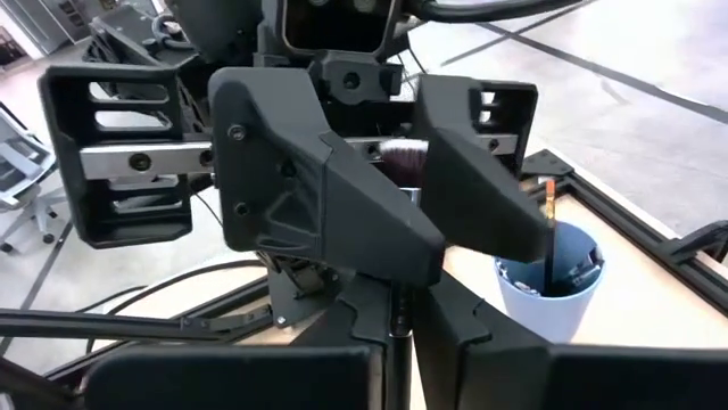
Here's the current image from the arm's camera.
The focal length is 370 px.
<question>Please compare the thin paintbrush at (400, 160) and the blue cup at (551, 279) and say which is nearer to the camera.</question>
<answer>thin paintbrush</answer>
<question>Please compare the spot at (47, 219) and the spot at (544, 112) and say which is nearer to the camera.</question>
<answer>spot at (544, 112)</answer>
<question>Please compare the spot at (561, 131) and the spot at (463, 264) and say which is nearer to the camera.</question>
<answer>spot at (463, 264)</answer>
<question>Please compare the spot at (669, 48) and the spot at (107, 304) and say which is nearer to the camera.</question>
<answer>spot at (107, 304)</answer>
